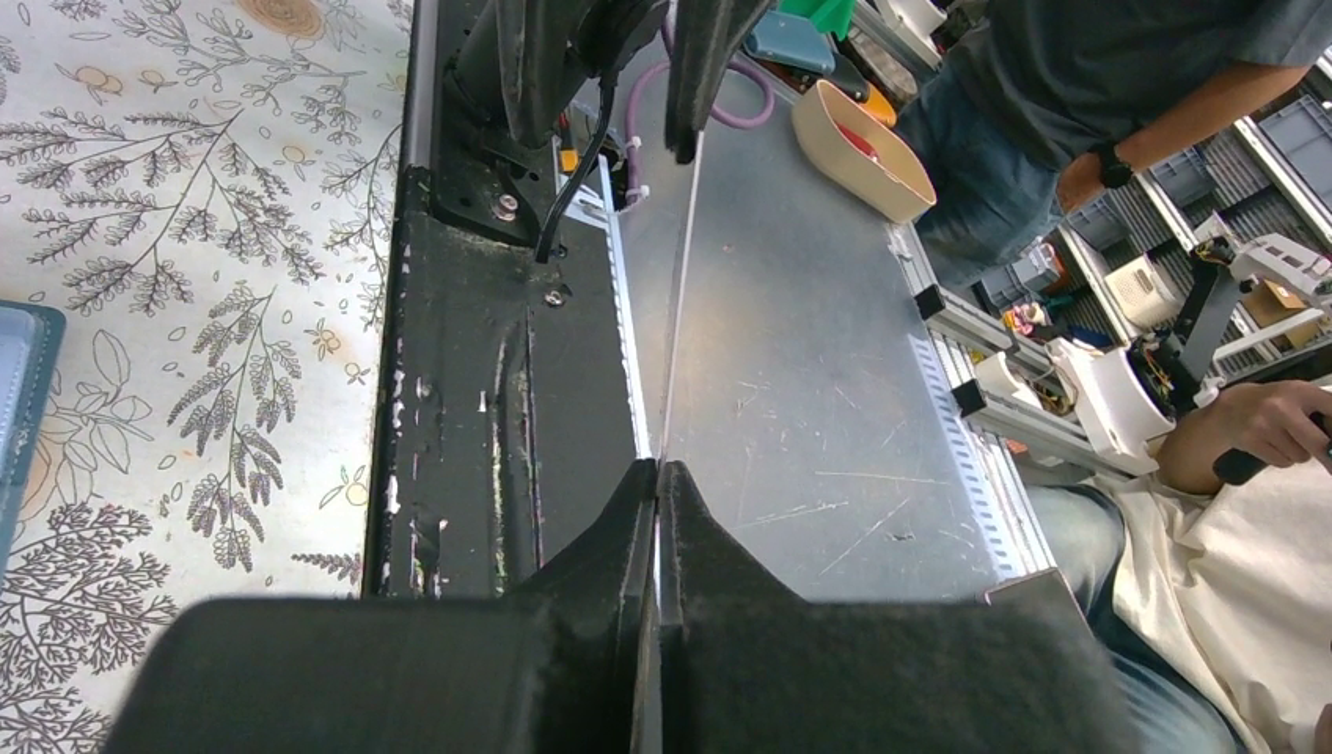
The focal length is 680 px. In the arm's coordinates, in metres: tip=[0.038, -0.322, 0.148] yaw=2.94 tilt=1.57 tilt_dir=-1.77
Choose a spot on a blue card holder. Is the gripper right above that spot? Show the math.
Blue card holder: pixel (30, 322)
Spot straight below the gripper: (424, 640)
Error right in the image ≈ -0.138 m
Error up in the image ≈ 0.053 m
Image right, in the arm's axes = (cos(yaw), sin(yaw)) = (cos(2.94), sin(2.94)) = (-0.980, 0.200)
Image up, in the arm's axes = (-sin(yaw), cos(yaw)) = (-0.200, -0.980)
Move = error right · image right + error up · image up = -0.138 · (-0.980, 0.200) + 0.053 · (-0.200, -0.980) = (0.125, -0.080) m
Goal = tip + move = (0.038, -0.322) + (0.125, -0.080) = (0.163, -0.402) m
Length of the move = √(0.125² + (-0.080)²) = 0.148 m
Lined up (within 0.02 m)? 0.148 ≥ 0.02, so no
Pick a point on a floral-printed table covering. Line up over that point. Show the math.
Floral-printed table covering: pixel (201, 113)
Spot straight below the gripper: (424, 640)
Error right in the image ≈ -0.145 m
Error up in the image ≈ 0.183 m
Image right, in the arm's axes = (cos(yaw), sin(yaw)) = (cos(2.94), sin(2.94)) = (-0.980, 0.200)
Image up, in the arm's axes = (-sin(yaw), cos(yaw)) = (-0.200, -0.980)
Move = error right · image right + error up · image up = -0.145 · (-0.980, 0.200) + 0.183 · (-0.200, -0.980) = (0.105, -0.208) m
Goal = tip + move = (0.038, -0.322) + (0.105, -0.208) = (0.143, -0.530) m
Length of the move = √(0.105² + (-0.208)²) = 0.233 m
Already lined up (within 0.02 m)? 0.233 ≥ 0.02, so no
